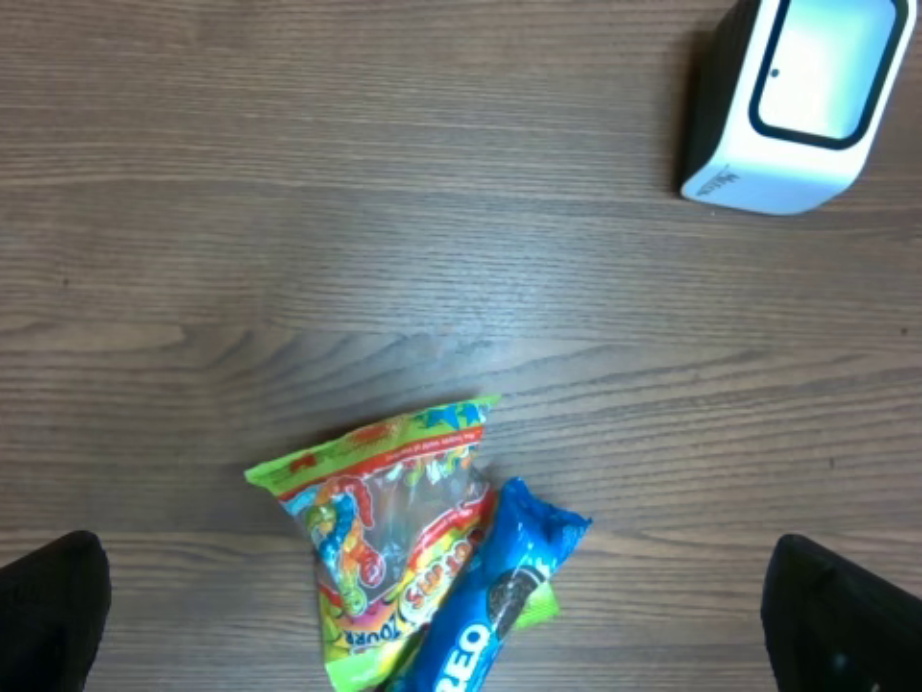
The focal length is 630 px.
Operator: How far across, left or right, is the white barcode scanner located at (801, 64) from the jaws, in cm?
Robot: Approximately 20.6 cm right.
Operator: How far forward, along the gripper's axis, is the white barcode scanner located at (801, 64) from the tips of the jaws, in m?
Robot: Around 0.304 m forward.
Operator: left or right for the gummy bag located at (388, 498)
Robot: Should be left.
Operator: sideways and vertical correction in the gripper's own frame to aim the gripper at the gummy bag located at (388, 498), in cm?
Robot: The alignment correction needed for the gummy bag located at (388, 498) in gripper coordinates is 2.0 cm left and 14.5 cm down.
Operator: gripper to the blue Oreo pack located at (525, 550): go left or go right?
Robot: It's right for the blue Oreo pack located at (525, 550).
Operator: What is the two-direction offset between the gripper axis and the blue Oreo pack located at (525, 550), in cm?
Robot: The alignment correction needed for the blue Oreo pack located at (525, 550) in gripper coordinates is 5.3 cm right and 17.5 cm down.
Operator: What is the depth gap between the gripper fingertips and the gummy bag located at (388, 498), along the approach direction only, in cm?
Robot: It's 19.1 cm.
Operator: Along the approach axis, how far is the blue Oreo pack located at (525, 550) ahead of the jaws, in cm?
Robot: Looks like 18.4 cm.
